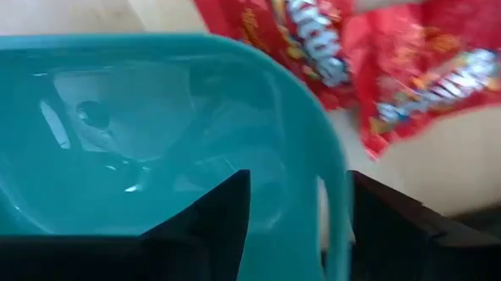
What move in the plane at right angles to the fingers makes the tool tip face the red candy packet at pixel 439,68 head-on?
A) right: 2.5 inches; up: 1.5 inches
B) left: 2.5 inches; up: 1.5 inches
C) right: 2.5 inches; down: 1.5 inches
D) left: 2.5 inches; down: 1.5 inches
A
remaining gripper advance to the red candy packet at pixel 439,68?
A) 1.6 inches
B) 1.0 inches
B
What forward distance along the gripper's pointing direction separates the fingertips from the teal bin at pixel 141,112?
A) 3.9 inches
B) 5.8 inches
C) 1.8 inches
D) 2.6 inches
C
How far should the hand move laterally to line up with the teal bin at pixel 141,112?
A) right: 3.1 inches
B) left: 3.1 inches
B
